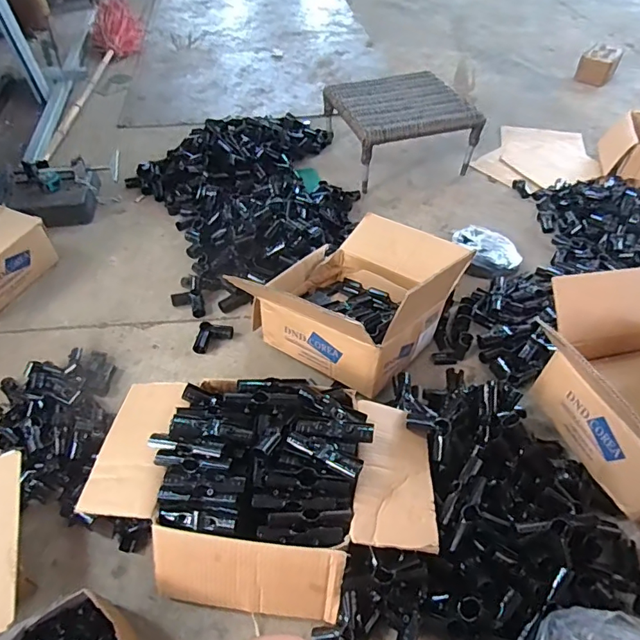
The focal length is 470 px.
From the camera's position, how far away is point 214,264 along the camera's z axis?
4.231 ft

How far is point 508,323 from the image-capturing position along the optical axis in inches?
47.47

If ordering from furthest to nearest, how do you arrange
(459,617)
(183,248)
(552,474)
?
1. (183,248)
2. (552,474)
3. (459,617)

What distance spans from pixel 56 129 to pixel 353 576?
75.60 inches

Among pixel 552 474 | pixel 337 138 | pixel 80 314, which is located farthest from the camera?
pixel 337 138

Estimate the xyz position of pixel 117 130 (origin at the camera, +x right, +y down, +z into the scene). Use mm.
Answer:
(-839, -773, 1994)

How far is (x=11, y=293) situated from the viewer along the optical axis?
121.7 cm

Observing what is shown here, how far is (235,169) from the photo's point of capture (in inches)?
64.51

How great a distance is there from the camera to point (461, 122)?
1653mm

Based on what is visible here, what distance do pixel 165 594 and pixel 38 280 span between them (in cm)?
94.5

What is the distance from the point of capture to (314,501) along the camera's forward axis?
2.324 feet

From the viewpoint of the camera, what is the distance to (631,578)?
2.511 ft

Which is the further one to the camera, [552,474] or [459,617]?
[552,474]

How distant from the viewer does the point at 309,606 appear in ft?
2.309

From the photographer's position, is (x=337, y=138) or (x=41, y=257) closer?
(x=41, y=257)

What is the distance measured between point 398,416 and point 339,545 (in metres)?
0.270

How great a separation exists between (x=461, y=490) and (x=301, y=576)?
0.992ft

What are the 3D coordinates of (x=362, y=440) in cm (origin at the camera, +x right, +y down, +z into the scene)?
(7.0, 20.4, 77.8)

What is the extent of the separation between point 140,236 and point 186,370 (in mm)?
572

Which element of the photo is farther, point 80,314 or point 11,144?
point 11,144

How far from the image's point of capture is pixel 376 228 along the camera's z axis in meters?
1.249

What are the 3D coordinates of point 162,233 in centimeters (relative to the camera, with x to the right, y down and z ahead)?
(-49.1, -26.3, 146.7)

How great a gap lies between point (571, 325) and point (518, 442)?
28.9cm
